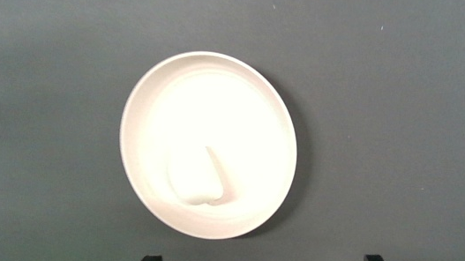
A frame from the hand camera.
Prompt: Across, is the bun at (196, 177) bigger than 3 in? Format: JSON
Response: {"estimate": false}

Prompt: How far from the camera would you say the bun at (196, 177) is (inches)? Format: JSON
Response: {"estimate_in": 13.9}

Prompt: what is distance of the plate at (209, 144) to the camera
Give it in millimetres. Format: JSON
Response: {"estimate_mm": 375}

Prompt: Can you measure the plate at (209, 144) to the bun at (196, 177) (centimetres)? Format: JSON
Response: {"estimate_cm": 4.2}

